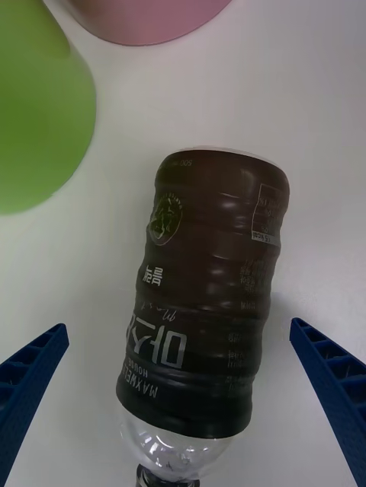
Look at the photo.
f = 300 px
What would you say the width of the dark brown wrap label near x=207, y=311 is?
0.063 m
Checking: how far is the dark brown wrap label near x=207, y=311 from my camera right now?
0.124 m
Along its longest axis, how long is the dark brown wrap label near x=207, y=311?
0.117 m
